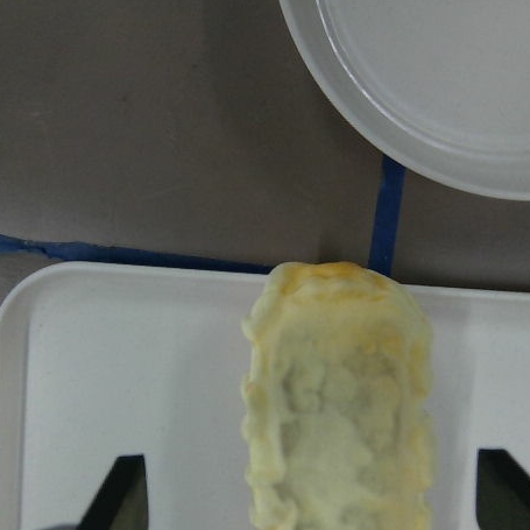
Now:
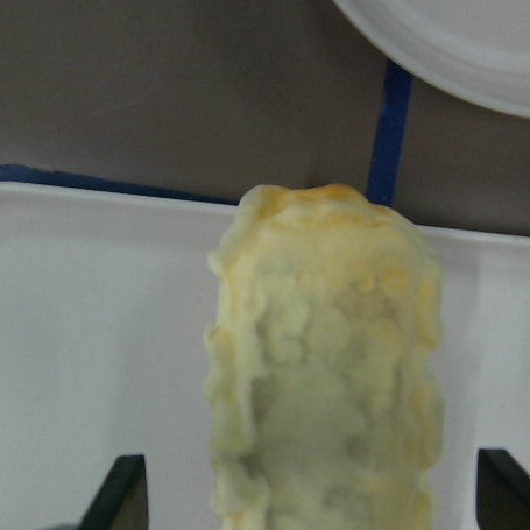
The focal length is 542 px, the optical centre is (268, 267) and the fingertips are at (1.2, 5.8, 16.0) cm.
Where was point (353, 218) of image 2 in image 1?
[357, 294]
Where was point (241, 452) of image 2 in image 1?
[274, 480]
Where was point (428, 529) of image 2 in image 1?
out of view
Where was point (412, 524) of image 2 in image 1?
out of view
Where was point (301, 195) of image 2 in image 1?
[315, 271]
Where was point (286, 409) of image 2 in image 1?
[308, 446]
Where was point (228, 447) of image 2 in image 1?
[264, 476]
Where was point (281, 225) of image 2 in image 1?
[300, 301]
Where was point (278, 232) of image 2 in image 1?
[298, 307]
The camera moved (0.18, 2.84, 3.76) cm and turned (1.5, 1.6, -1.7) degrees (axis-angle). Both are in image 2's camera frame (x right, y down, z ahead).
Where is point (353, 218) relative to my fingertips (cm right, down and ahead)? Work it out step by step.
Same point in image 1: (357, 294)
Lens distortion: small
Corrected for the turn = (357, 294) rotated by (-1.5, -1.6, 1.7) degrees = (341, 311)
Parallax in y = 311 - 218 = 93 px
Pixels from centre = 311 - 267 = 44 px
Depth = (focal length × move down - pixels from centre × move ahead) / parallax = (542 × 2.84 - 44 × 3.76) / 93 = (1539.28 - 165.44) / 93 = 1373.84 / 93 = 14.8 cm
Right of the camera = (x - centre x) × depth / focal length = (353 - 268) × 14.8 / 542 = 2.3 cm
Down from the camera = (y - centre y) × depth / focal length = (218 - 267) × 14.8 / 542 = -1.3 cm
From the fingertips = (right, down, depth) - fingertips = (2.3, -1.3, 14.8) - (1.2, 5.8, 16.0) = (1.1, -7.1, -1.2) cm
Would the fingertips close on that exact spot? no
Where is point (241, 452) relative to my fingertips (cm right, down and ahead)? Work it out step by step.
Same point in image 1: (274, 480)
Lens distortion: small
Corrected for the turn = (274, 480) rotated by (-1.5, -1.6, 1.7) degrees = (252, 496)
Parallax in y = 496 - 452 = 44 px
Pixels from centre = 496 - 267 = 229 px
Depth = (focal length × move down - pixels from centre × move ahead) / parallax = (542 × 2.84 - 229 × 3.76) / 44 = (1539.28 - 861.04) / 44 = 678.24 / 44 = 15.4 cm
Right of the camera = (x - centre x) × depth / focal length = (241 - 268) × 15.4 / 542 = -0.8 cm
Down from the camera = (y - centre y) × depth / focal length = (452 - 267) × 15.4 / 542 = 5.3 cm
From the fingertips = (right, down, depth) - fingertips = (-0.8, 5.3, 15.4) - (1.2, 5.8, 16.0) = (-2.0, -0.5, -0.6) cm
Would the fingertips close on that exact spot? yes
